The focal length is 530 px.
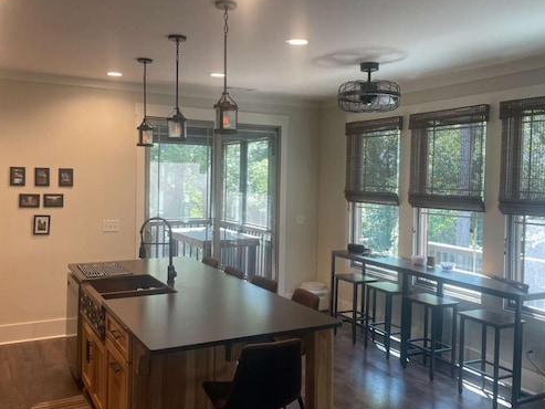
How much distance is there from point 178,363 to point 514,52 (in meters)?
3.19

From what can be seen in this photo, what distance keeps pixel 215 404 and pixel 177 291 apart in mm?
1031

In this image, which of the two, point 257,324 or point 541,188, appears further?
point 541,188

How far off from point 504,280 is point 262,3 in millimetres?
2721

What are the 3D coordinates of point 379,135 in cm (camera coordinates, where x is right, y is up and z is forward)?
(112, 72, 555)

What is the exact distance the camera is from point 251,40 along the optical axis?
3.63 metres

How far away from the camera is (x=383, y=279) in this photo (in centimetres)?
554

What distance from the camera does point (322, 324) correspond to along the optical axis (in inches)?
103

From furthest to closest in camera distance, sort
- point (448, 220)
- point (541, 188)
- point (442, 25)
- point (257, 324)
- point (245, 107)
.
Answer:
point (245, 107)
point (448, 220)
point (541, 188)
point (442, 25)
point (257, 324)

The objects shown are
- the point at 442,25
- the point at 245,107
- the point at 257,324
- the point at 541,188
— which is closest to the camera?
the point at 257,324

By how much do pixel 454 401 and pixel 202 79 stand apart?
3.57 metres

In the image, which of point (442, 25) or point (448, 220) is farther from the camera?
point (448, 220)

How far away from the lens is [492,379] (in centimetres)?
419

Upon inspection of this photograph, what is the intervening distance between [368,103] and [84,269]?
8.28 feet

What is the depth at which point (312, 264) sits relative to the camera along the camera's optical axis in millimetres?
6638

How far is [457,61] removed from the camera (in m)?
4.23

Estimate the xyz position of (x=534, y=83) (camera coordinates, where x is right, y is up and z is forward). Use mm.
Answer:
(2001, 925, 4041)

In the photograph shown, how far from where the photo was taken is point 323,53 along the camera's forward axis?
3.99 meters

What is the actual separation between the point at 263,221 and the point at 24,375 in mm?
3100

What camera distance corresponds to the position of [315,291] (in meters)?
6.23

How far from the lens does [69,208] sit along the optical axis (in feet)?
17.1

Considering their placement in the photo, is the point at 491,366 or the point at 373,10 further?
the point at 491,366

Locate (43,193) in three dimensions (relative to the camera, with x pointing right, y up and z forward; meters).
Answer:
(-2.19, 0.10, 5.09)
